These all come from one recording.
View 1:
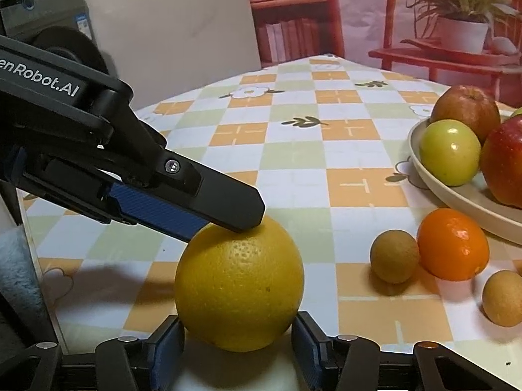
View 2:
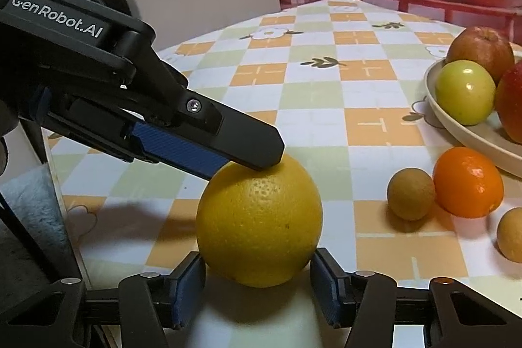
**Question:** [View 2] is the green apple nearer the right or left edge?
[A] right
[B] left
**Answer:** A

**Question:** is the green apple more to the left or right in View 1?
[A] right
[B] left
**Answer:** A

